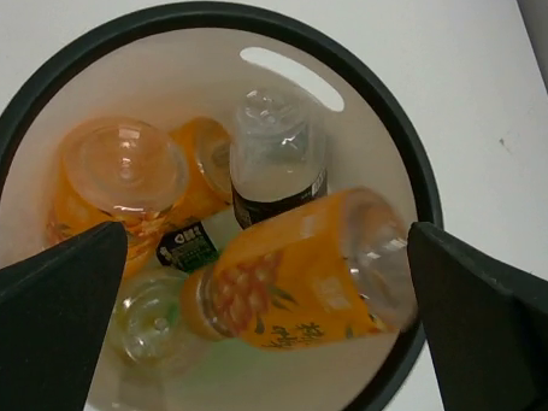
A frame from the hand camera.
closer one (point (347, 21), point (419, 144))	Point (419, 144)
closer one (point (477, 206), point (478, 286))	Point (478, 286)
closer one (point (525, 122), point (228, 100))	Point (228, 100)
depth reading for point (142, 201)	22.3 centimetres
